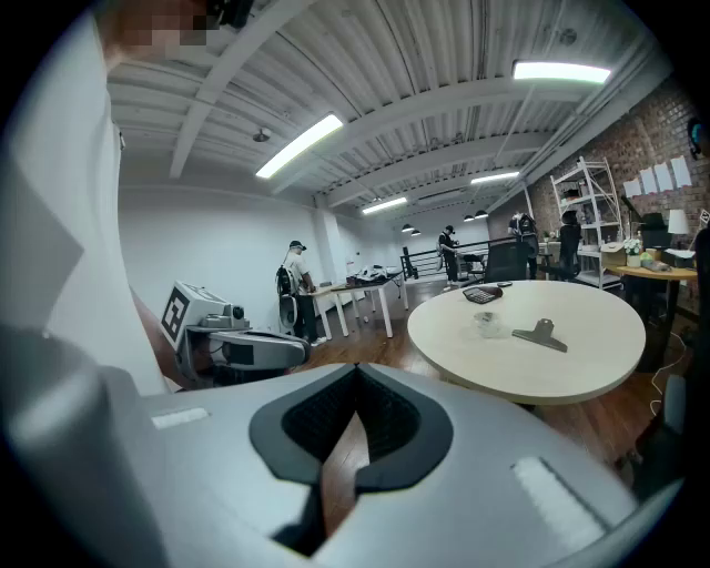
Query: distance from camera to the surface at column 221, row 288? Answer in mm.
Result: 1904
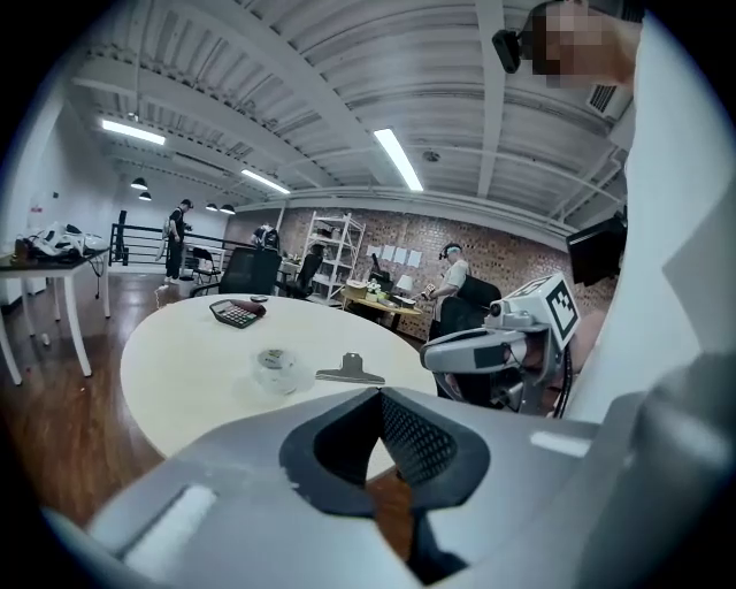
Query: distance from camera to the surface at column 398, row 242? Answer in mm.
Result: 3124
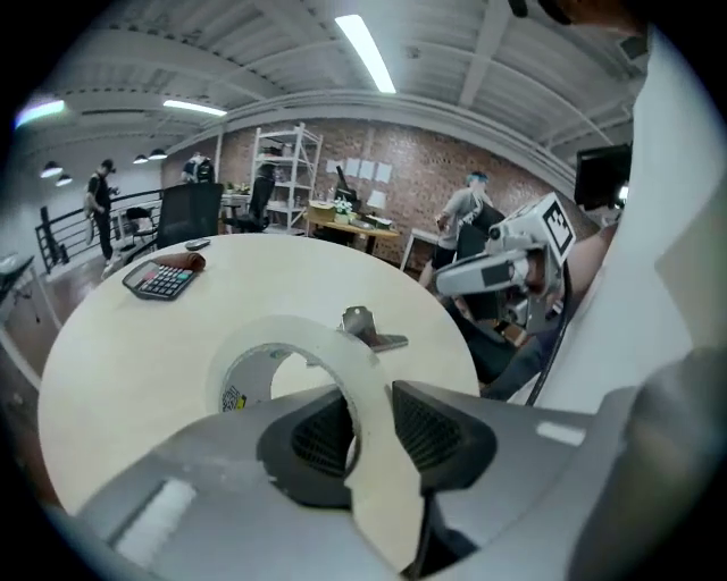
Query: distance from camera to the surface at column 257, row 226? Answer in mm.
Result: 1883
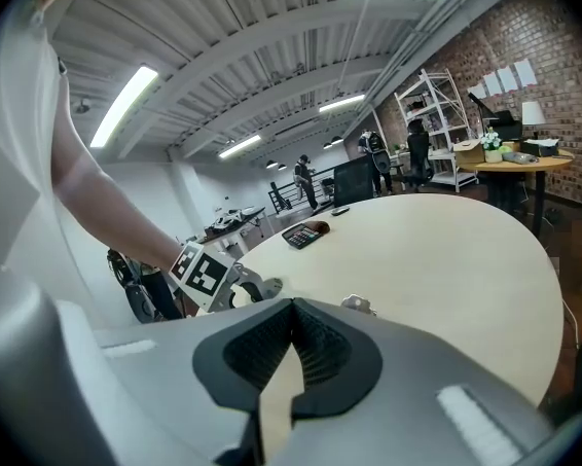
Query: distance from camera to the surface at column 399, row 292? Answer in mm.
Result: 238
